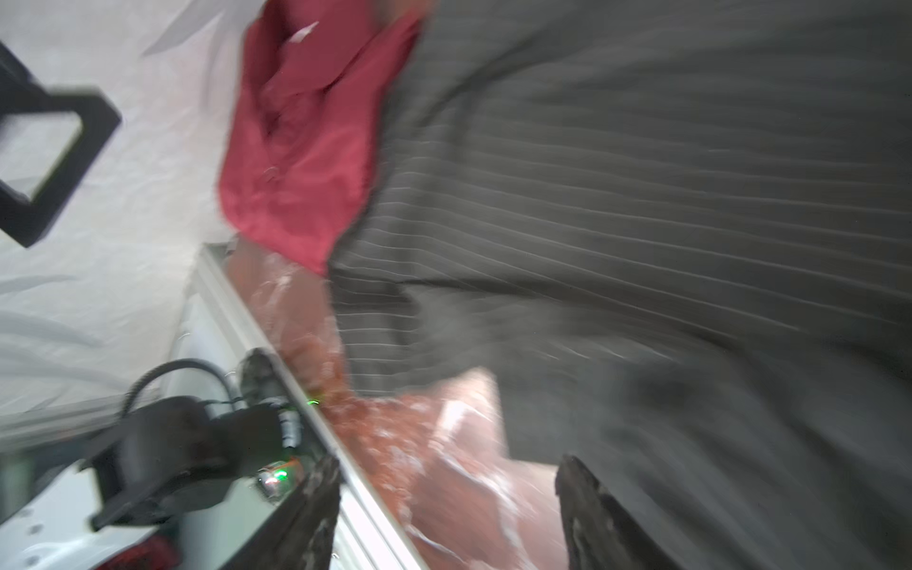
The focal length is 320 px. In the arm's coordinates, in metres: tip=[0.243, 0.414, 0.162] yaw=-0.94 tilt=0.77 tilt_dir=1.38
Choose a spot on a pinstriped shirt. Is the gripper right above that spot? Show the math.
Pinstriped shirt: at (641, 197)
Spot straight below the gripper: (557, 380)
Gap right in the picture ≈ 0.052 m
Gap up in the picture ≈ 0.107 m
Picture right, in the arm's axes = (cos(yaw), sin(yaw)) = (cos(-0.94), sin(-0.94)) = (0.590, -0.808)
Picture up, in the arm's axes = (-sin(yaw), cos(yaw)) = (0.808, 0.590)
Move = gap right * picture right + gap up * picture up = 0.052 * (0.590, -0.808) + 0.107 * (0.808, 0.590) = (0.117, 0.021) m
Goal = tip + move = (0.243, 0.414) + (0.117, 0.021) = (0.360, 0.435) m
Length of the move = sqrt(0.117^2 + 0.021^2) = 0.119 m
Lined up (within 0.02 m)? 0.119 >= 0.02, so no
